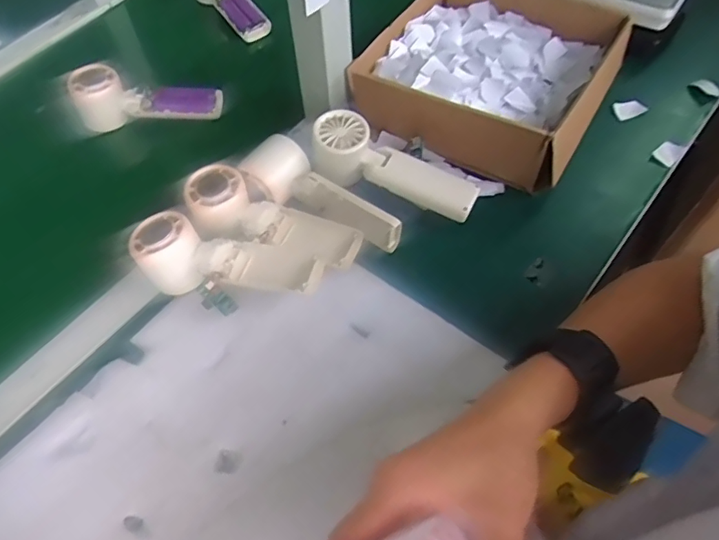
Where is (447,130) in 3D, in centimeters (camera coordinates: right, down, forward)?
(8.2, -13.1, 50.8)

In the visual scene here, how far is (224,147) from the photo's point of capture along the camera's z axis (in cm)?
74.1

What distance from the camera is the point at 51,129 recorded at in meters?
0.690

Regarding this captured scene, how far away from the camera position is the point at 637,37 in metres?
0.617

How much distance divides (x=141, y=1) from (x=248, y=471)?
0.681 m

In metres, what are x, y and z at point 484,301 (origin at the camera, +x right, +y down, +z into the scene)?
(0.107, 0.027, 0.471)

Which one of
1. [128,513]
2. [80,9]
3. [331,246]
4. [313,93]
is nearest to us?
[128,513]

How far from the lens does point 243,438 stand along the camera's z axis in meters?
0.393

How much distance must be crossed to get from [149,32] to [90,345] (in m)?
0.533

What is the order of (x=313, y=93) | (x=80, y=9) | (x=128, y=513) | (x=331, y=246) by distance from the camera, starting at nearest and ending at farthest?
(x=128, y=513)
(x=331, y=246)
(x=313, y=93)
(x=80, y=9)

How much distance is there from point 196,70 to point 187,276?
44.5cm

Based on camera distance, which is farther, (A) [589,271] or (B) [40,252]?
(B) [40,252]

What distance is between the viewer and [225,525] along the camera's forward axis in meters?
0.367

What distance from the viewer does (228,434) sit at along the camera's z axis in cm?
39.5

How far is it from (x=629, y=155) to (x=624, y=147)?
12 mm

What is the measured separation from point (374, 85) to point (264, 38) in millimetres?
252

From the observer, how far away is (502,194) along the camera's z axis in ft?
1.684

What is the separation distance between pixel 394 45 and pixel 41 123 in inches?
18.97

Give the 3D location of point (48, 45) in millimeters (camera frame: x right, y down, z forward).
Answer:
(-407, -294, 662)

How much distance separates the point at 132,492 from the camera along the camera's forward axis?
1.230 ft

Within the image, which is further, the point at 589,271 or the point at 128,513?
the point at 589,271

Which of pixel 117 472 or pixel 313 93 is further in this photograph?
pixel 313 93

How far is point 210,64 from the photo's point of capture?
2.423 ft
